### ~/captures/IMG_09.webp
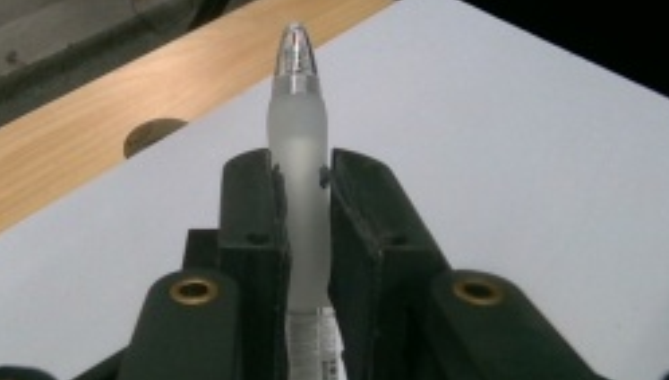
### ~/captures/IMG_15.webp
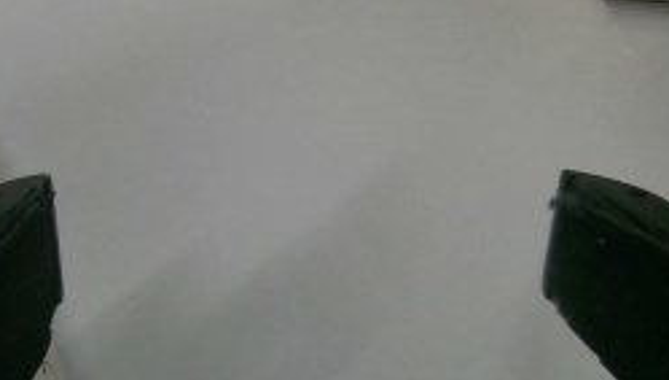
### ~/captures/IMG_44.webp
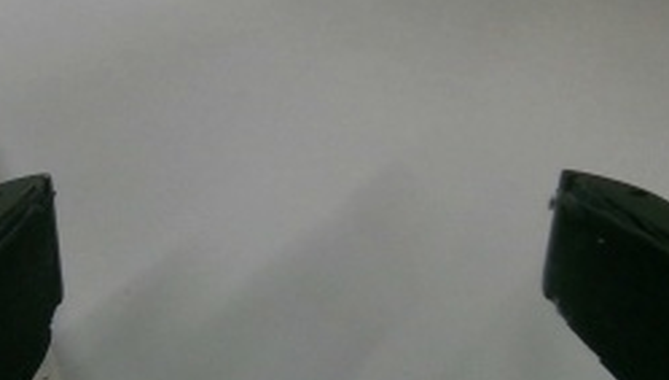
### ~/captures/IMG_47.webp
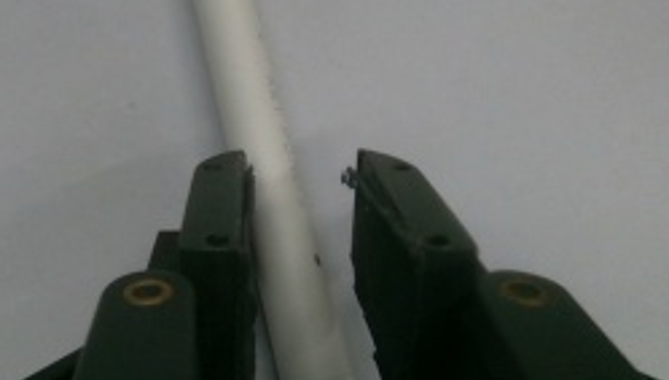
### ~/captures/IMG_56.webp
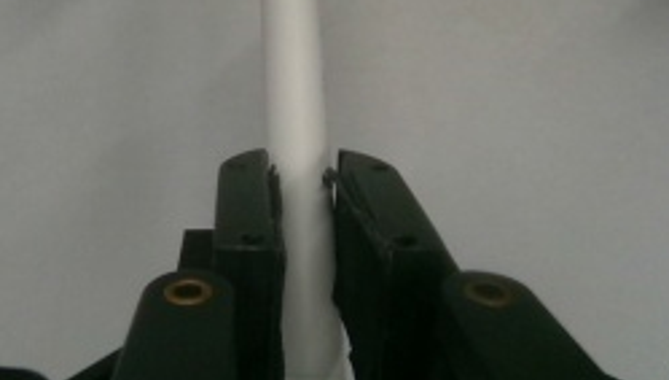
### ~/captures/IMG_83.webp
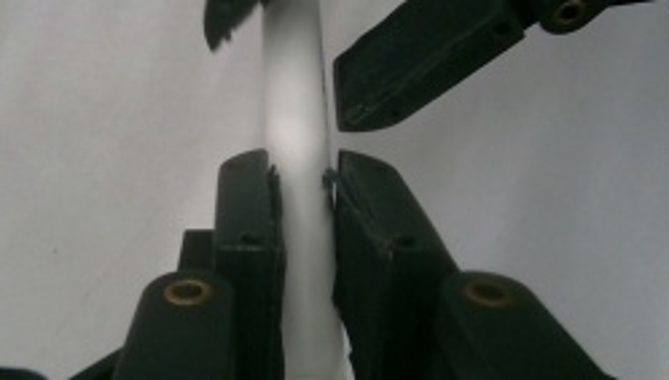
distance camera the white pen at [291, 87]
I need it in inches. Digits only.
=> 4.0
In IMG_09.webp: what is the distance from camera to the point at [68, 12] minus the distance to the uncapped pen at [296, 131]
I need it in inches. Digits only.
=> 53.0
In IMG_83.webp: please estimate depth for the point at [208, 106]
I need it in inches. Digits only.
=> 6.9
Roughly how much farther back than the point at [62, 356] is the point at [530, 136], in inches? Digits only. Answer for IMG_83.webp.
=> 1.3
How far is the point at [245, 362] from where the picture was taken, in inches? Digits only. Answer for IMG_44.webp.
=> 4.8
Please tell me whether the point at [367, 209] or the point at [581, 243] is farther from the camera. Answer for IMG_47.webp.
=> point at [581, 243]
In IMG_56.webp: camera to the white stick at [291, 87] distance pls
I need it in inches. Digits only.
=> 4.2
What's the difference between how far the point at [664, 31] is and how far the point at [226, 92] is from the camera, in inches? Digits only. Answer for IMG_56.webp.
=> 1.6
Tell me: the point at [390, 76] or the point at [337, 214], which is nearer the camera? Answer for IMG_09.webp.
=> point at [337, 214]
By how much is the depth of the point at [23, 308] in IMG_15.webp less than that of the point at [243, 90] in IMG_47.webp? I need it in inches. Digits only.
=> 1.7
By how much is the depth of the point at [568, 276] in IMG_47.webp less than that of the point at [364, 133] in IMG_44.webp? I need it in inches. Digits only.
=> 1.1
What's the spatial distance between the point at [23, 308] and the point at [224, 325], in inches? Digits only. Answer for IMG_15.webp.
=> 2.2
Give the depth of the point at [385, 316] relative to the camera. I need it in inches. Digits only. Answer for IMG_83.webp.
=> 3.1
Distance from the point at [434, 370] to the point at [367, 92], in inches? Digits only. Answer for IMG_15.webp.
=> 3.0
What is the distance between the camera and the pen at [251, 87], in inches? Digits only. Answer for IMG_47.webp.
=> 4.6
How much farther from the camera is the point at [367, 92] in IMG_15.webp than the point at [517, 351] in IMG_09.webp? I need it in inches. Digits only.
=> 4.1
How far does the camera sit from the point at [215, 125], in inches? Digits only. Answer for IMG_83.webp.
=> 6.9
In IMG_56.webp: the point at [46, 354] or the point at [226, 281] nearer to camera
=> point at [226, 281]
